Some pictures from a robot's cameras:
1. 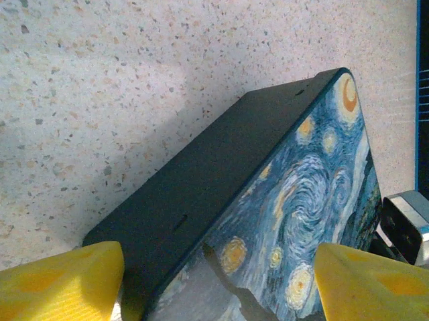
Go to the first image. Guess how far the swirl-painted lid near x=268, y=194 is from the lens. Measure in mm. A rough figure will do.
109 mm.

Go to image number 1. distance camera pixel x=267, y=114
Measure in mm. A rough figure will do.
145 mm.

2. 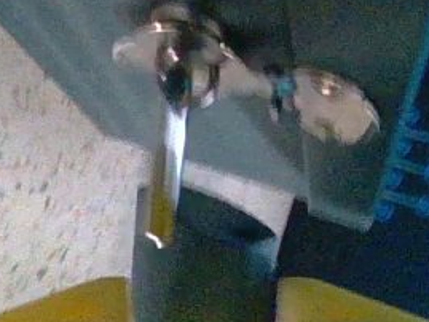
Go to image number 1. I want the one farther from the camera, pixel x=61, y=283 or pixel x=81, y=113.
Pixel x=81, y=113.

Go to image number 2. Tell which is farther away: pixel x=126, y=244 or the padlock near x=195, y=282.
Pixel x=126, y=244.

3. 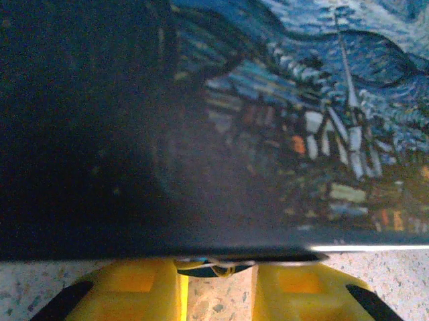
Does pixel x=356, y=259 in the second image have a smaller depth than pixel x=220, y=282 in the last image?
No.

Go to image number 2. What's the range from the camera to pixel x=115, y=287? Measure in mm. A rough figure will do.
86 mm.

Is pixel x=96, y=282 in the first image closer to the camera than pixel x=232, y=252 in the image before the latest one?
Yes.

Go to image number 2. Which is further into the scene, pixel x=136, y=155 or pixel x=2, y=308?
Pixel x=136, y=155.

